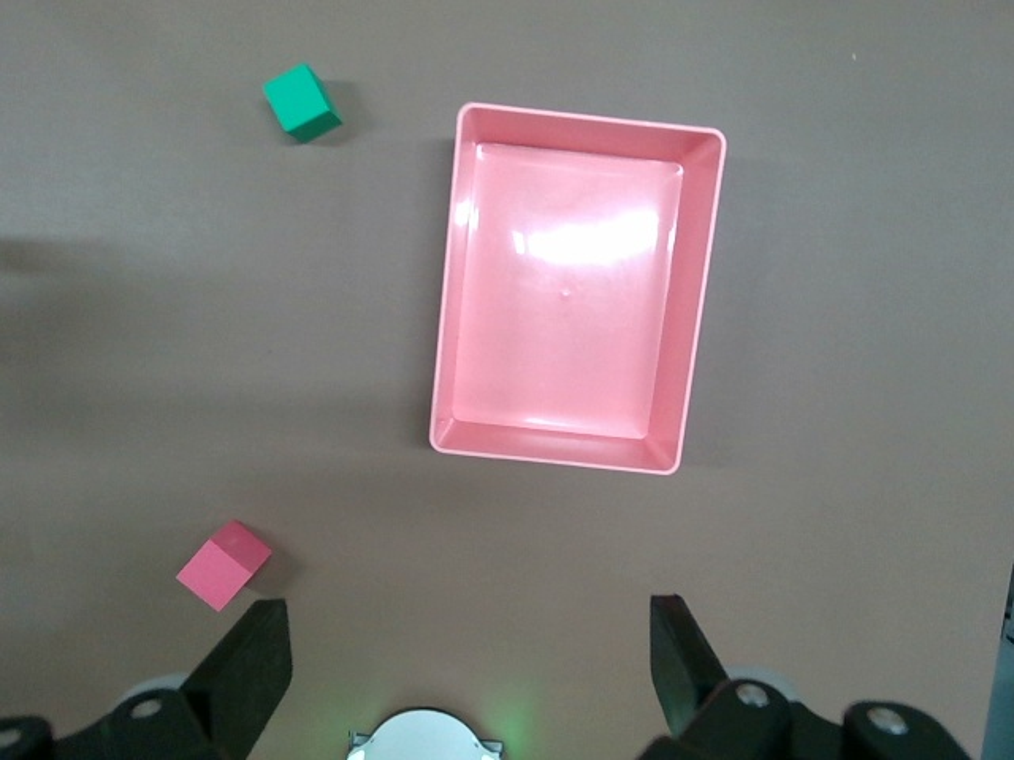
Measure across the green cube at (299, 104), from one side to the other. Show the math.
Physical size ≈ 5.3 cm
Edges: (278, 117), (325, 91)
Apparent size = sqrt((325 - 278)^2 + (117 - 91)^2) = 54 px
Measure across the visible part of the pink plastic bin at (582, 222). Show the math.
Physical size ≈ 32.8 cm
Edges: (556, 461), (593, 118)
Apparent size = sqrt((593 - 556)^2 + (461 - 118)^2) = 345 px
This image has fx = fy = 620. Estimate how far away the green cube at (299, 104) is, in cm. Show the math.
Depth = focal length * physical size / apparent size = 620 * 5.3 / 54 = 60.9 cm
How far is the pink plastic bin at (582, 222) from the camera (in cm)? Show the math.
Depth = focal length * physical size / apparent size = 620 * 32.8 / 345 = 58.9 cm
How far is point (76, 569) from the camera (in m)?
0.71
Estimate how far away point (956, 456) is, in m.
0.69
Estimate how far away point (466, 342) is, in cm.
67.4
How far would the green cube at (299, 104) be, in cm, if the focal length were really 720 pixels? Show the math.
Depth = focal length * physical size / apparent size = 720 * 5.3 / 54 = 70.7 cm
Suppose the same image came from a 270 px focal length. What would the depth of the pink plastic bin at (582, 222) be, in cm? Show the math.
Depth = focal length * physical size / apparent size = 270 * 32.8 / 345 = 25.7 cm
